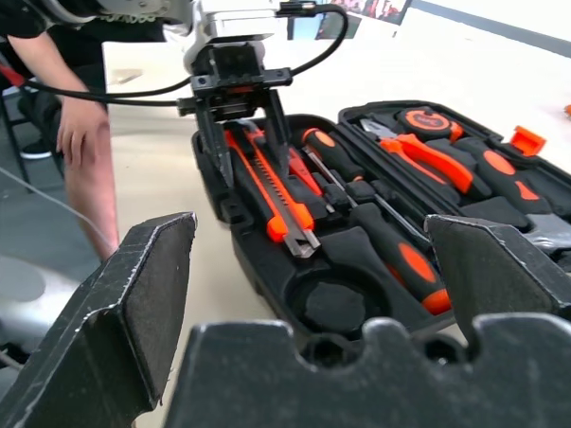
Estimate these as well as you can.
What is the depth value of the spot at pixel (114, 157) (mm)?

346 millimetres.

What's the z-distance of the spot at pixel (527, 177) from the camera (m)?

0.317 metres.

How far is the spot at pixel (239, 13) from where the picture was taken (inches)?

8.6 inches.

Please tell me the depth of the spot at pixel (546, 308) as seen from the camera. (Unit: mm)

59 millimetres.

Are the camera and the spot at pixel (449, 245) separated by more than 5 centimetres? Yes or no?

Yes.

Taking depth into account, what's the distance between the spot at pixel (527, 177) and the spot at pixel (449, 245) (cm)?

28.3 centimetres.

